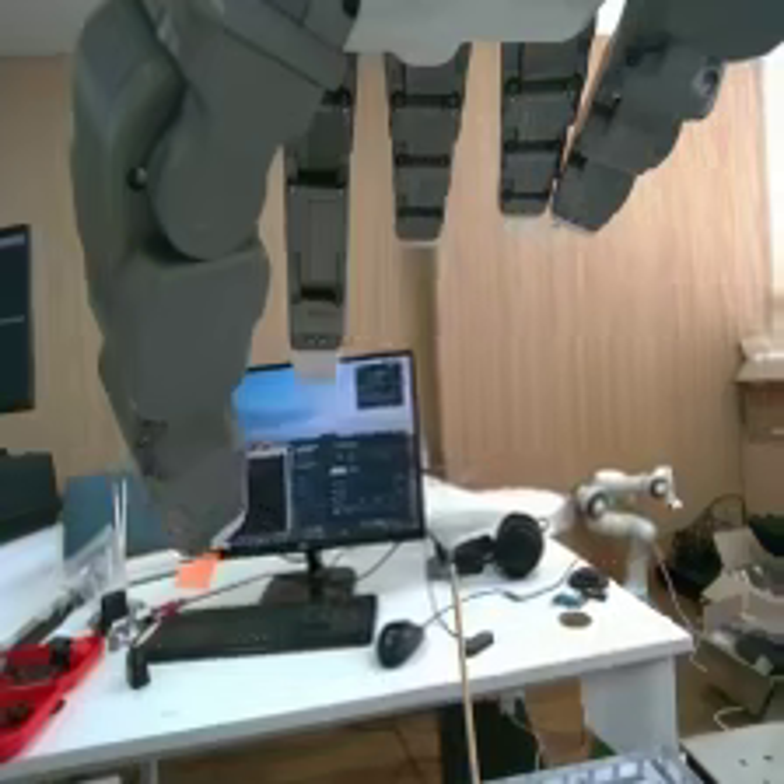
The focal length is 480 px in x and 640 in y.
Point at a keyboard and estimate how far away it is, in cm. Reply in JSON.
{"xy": [257, 631], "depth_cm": 89.7}
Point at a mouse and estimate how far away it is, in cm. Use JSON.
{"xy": [397, 642], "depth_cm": 78.4}
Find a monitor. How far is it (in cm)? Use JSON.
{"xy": [337, 460], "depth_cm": 108.7}
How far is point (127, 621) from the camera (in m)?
0.999
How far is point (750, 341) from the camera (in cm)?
297.1
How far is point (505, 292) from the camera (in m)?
2.701
